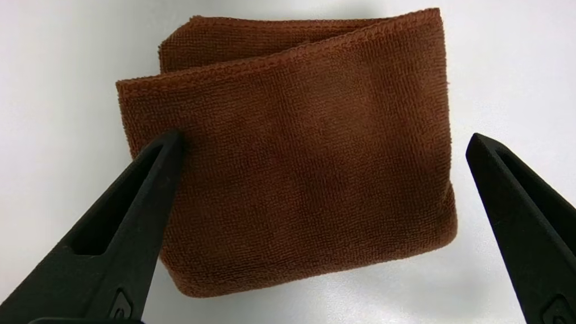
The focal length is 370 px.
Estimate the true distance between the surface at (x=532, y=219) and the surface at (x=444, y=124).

0.058 meters

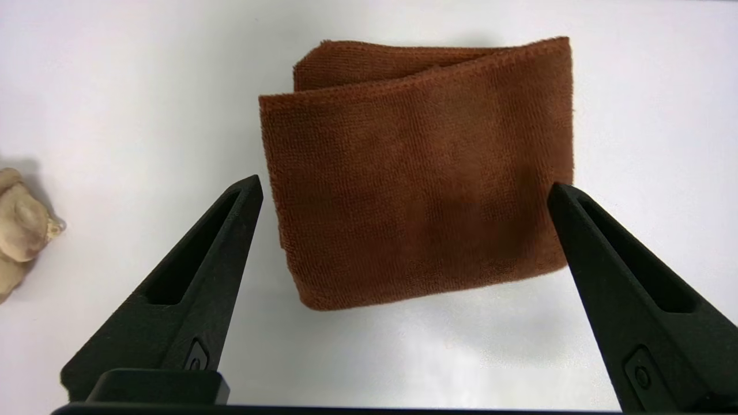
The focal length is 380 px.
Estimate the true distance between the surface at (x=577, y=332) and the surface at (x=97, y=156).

0.264 meters

